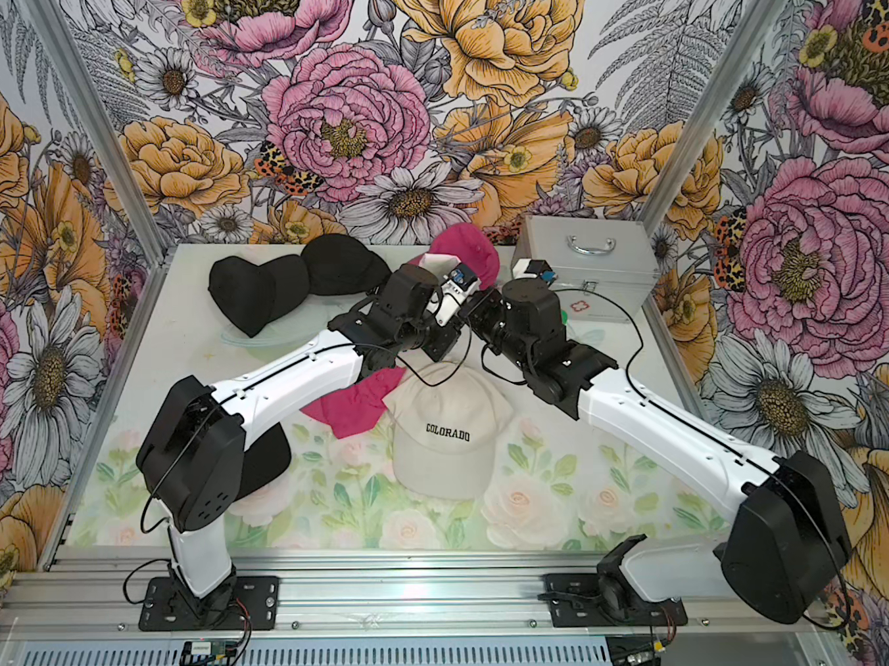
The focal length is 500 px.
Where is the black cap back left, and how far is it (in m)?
(227, 278), 1.123 m
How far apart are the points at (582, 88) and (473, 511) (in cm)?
81.1
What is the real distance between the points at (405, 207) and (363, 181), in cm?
12.5
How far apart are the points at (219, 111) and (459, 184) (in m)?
0.530
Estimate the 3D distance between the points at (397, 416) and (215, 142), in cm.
67.5
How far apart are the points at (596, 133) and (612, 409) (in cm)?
70.5
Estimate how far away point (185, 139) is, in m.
1.040
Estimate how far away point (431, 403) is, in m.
0.899
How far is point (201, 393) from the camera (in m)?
0.491
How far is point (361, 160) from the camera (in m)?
1.081
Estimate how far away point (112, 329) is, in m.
1.078
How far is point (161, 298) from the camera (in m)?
1.145
